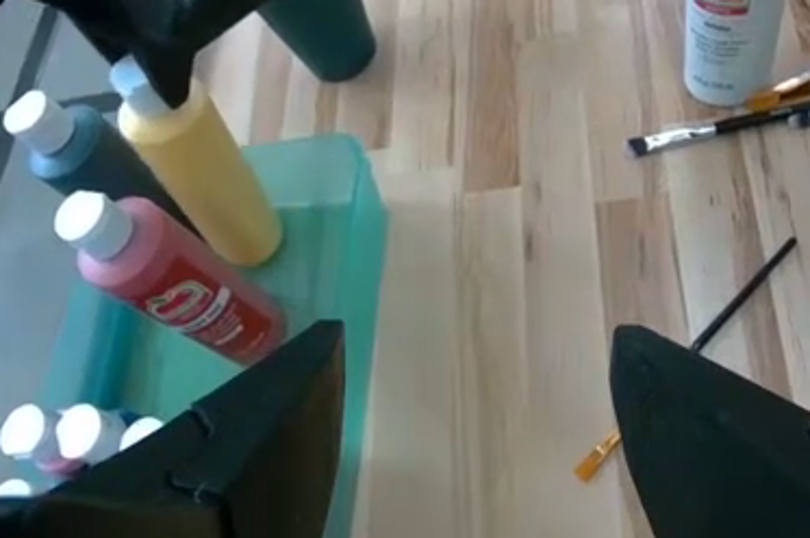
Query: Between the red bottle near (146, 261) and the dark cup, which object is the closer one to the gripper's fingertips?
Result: red bottle
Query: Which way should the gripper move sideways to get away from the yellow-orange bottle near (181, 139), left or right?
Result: right
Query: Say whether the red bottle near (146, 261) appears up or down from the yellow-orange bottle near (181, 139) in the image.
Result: down
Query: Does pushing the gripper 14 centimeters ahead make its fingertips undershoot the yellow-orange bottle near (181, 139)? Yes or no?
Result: Yes.
